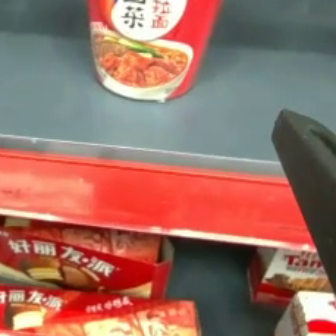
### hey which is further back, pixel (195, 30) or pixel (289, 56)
pixel (289, 56)

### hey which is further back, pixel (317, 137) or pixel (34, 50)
pixel (34, 50)

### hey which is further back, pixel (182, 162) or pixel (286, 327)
pixel (286, 327)

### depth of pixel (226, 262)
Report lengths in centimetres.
71.7

